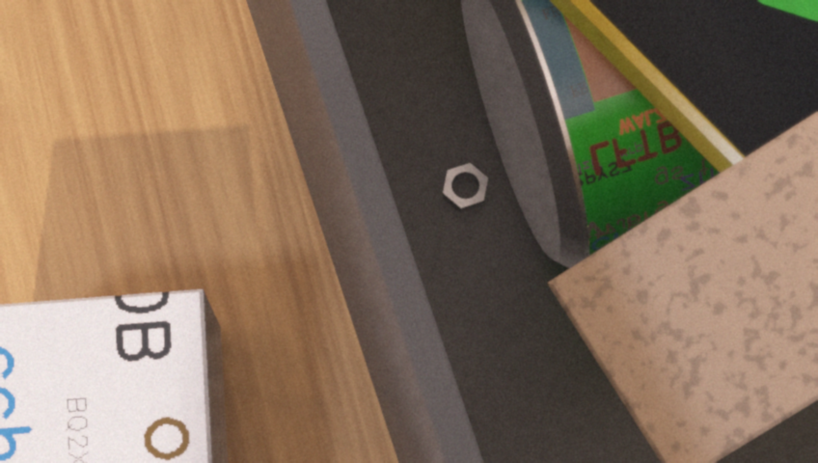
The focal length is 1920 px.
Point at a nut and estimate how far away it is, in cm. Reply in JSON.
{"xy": [465, 174], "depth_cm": 45.0}
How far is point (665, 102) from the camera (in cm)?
37.3
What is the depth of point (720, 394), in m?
0.322
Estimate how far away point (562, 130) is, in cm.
38.2
